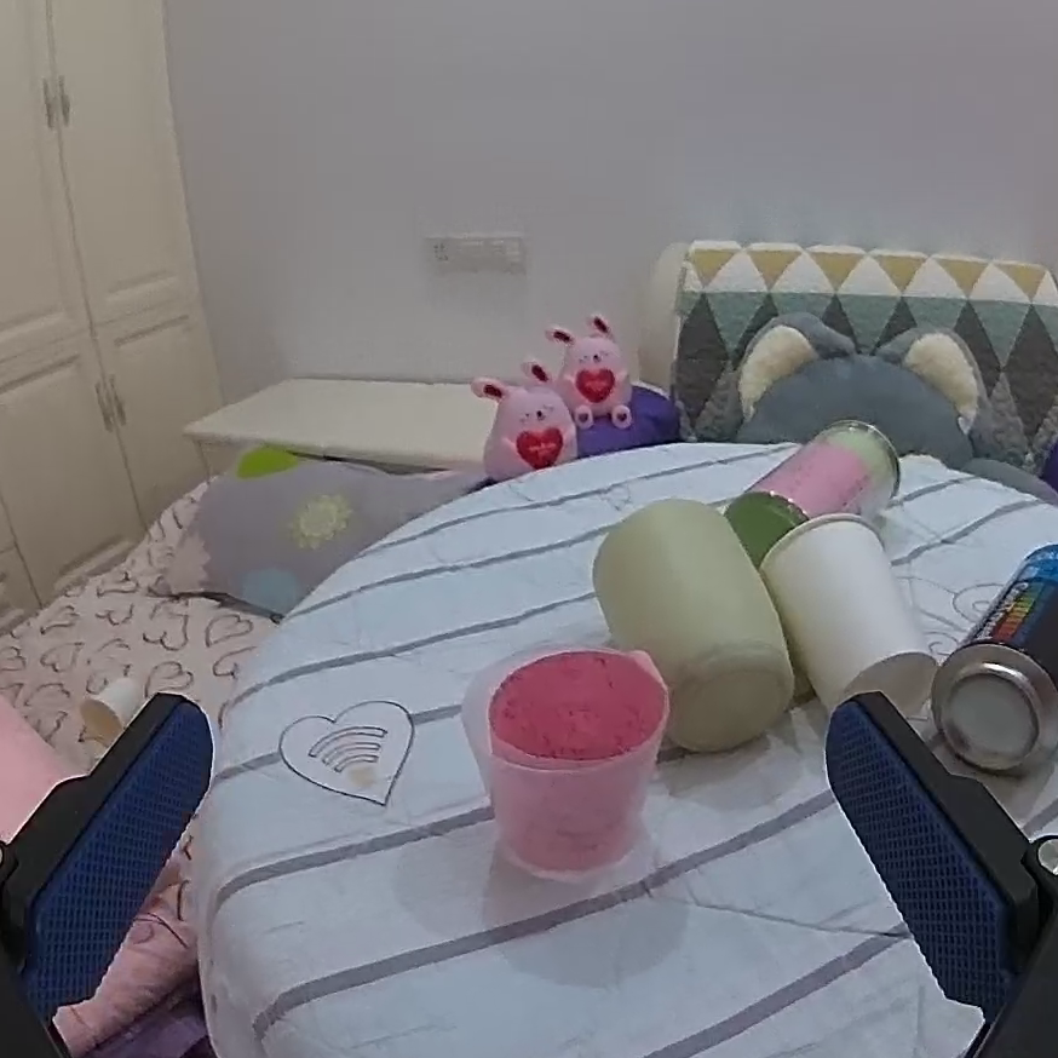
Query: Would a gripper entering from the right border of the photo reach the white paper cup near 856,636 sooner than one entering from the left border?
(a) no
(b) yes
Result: (b) yes
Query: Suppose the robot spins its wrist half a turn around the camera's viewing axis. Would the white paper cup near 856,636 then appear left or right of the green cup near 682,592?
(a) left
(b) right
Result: (a) left
